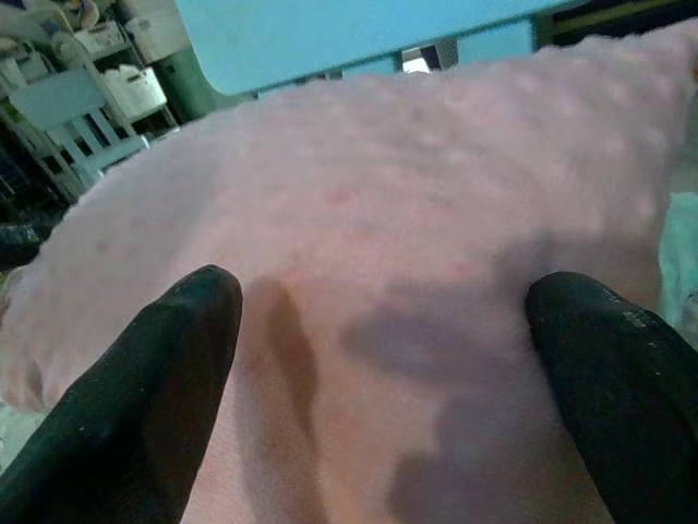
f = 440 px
The point at column 326, row 290 to the point at column 313, row 22, how far? (Unit: centimetres) Answer: ~27.3 cm
I want to know how far the point at column 324, row 155 is from the camera. (Unit: centimetres) Answer: ~15.6 cm
Find the depth of the point at column 389, row 24. (Unit: centimetres) Answer: ~29.7 cm
If you measured from the camera, would the point at column 313, row 22 or the point at column 588, row 390 be closer? Answer: The point at column 588, row 390
Can you measure the point at column 588, row 390 to the point at column 470, row 219? (Unit: centimetres) Answer: ~5.1 cm
Measure the straight-line distance from the point at column 324, row 155 to the point at column 236, row 486. (Unit: centimetres) Answer: ~10.6 cm
How far back from the lens is the point at column 470, row 219? (Unit: centimetres) Answer: ~11.6 cm
